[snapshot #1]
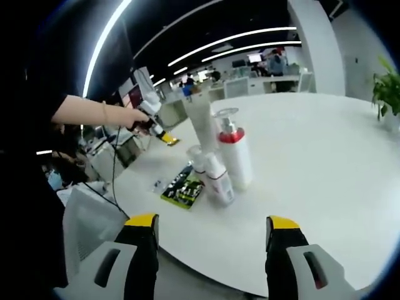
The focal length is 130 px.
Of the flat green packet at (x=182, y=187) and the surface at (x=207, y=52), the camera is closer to the flat green packet at (x=182, y=187).
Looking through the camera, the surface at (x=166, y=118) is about 3.652 m away.
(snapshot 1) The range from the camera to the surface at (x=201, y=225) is 0.226 m.
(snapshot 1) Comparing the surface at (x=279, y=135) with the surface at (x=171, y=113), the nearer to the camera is the surface at (x=279, y=135).
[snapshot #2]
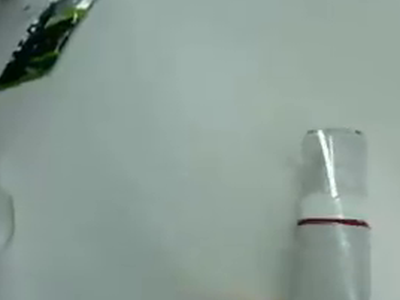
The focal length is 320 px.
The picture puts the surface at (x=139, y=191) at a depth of 0.168 m.
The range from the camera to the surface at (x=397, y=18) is 0.176 m.
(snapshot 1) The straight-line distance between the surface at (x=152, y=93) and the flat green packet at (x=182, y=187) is 0.333 m.
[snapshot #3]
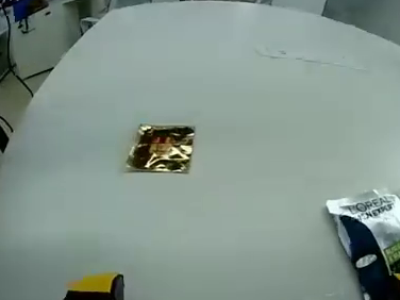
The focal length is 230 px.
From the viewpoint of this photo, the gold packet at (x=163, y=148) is 0.228 m away.
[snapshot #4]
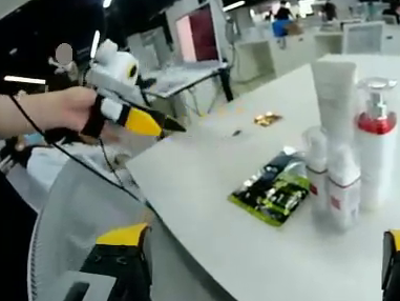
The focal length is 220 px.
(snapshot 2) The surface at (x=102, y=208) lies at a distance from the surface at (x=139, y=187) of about 0.027 m.
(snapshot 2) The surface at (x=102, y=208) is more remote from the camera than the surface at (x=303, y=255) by 0.071 m.
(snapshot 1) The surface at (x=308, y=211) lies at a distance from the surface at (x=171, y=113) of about 3.914 m.
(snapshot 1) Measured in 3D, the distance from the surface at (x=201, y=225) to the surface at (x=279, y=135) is 0.359 m.
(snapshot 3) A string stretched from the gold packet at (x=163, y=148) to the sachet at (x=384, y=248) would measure 0.238 m.
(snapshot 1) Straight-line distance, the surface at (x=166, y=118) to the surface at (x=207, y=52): 3.205 m.
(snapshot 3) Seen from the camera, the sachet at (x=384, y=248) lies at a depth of 0.137 m.
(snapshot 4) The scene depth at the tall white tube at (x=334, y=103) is 0.196 m.
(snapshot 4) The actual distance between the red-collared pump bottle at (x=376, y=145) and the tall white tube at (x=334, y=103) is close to 0.064 m.
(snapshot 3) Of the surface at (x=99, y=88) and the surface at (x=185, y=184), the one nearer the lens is the surface at (x=185, y=184).
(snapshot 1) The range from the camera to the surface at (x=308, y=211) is 0.167 m.
